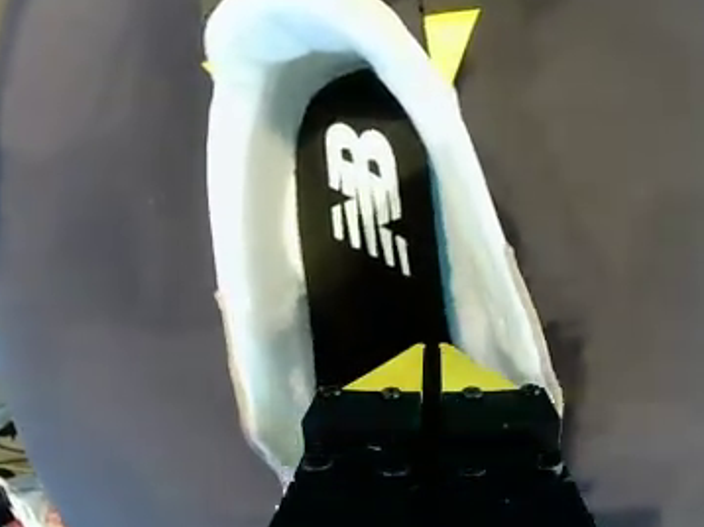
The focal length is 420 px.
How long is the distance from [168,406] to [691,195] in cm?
32.3

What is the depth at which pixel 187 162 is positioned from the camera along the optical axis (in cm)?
21.4

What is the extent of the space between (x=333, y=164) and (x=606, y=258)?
135 millimetres

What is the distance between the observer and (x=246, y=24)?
0.277 ft

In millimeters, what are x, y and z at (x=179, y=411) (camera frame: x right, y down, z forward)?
(-110, 95, 233)

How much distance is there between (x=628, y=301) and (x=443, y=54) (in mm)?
147

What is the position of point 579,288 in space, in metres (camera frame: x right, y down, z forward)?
(0.106, 0.015, 0.176)

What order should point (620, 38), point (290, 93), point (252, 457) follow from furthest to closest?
point (252, 457), point (620, 38), point (290, 93)

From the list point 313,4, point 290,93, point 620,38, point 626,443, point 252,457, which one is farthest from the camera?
point 252,457

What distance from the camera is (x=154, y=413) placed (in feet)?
0.783

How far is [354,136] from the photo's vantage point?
0.140 m

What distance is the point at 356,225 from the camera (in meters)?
0.143

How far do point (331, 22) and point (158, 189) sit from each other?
0.174 meters

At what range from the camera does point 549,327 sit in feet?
0.594

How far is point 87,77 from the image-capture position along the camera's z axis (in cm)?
23.1

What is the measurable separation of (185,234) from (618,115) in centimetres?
23.6

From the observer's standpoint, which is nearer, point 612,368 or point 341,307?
point 341,307

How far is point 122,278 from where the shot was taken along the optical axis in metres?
0.233

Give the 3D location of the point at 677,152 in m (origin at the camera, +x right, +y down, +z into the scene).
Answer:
(0.163, -0.051, 0.156)

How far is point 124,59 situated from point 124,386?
211 millimetres

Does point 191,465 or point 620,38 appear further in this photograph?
point 191,465

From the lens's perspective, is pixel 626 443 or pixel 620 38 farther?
pixel 626 443

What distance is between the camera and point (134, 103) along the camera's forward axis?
221mm
